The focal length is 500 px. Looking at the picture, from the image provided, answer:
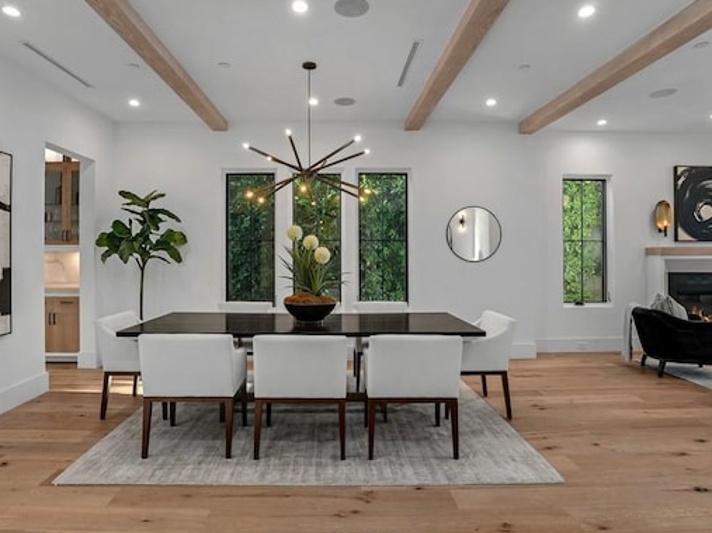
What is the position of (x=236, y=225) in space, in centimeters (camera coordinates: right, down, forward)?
(-153, -53, 635)

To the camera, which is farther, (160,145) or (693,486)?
(160,145)

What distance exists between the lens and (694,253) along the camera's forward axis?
6704mm

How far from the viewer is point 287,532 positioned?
7.65 feet

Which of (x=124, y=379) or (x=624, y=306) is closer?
(x=124, y=379)

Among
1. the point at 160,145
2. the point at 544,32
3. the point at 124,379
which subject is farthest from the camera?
the point at 160,145

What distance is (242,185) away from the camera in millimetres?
6344

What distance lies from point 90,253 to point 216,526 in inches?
170

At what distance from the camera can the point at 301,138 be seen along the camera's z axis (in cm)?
616

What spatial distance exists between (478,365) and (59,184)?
5077 mm

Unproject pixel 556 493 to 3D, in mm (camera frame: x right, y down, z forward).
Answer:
(1062, 1205, 2790)

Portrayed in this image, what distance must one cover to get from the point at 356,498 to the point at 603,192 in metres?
5.83

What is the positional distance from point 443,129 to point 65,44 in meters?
4.21

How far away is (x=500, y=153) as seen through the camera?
640 centimetres

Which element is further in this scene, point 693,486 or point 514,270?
point 514,270

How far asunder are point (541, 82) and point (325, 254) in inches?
110

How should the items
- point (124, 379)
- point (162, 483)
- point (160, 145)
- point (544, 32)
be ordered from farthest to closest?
point (160, 145) > point (124, 379) > point (544, 32) > point (162, 483)

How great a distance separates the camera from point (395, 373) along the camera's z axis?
10.3 ft

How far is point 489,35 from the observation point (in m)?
3.77

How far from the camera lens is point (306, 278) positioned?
12.6ft

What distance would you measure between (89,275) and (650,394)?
585cm

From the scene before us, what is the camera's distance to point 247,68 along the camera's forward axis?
4.28 metres

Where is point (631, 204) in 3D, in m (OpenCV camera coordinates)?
(3.57, -0.82, 6.82)
